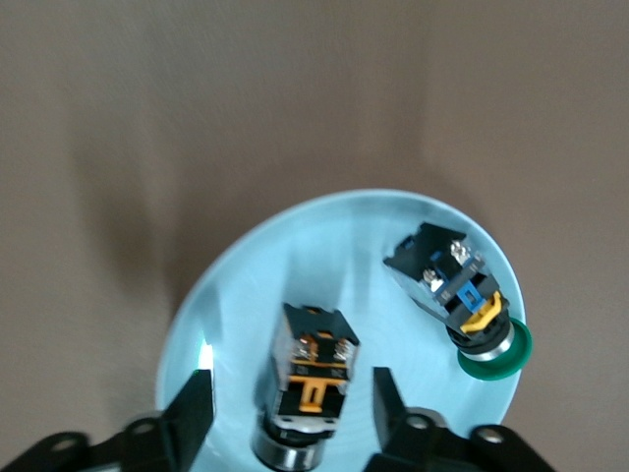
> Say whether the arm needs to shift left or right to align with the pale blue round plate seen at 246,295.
left
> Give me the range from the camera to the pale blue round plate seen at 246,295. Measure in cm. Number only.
17.2
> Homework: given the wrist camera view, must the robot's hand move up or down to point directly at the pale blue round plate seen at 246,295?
up
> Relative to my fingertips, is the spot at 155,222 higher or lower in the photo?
higher
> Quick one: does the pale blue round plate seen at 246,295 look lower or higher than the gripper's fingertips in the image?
higher
